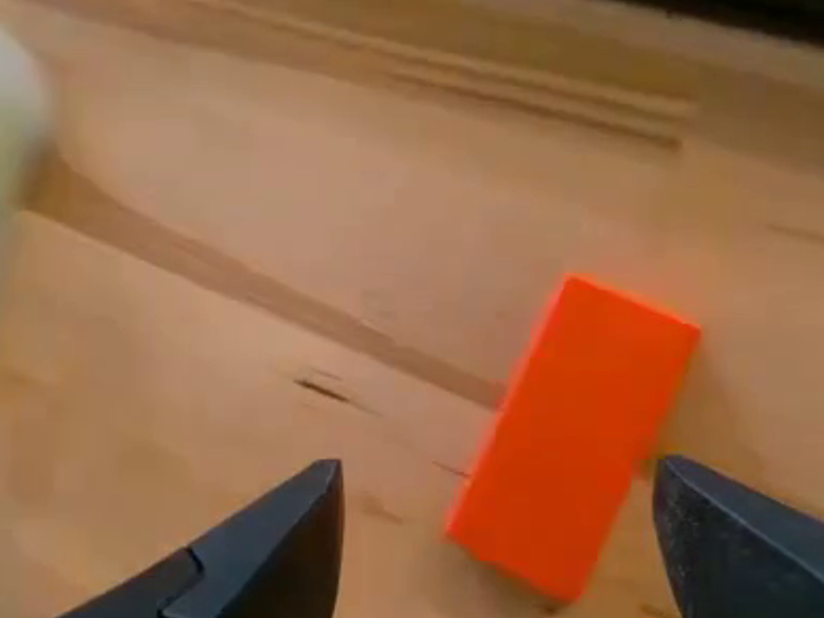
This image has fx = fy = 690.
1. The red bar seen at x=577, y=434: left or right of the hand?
right
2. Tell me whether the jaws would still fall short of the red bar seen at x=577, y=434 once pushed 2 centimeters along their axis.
Yes
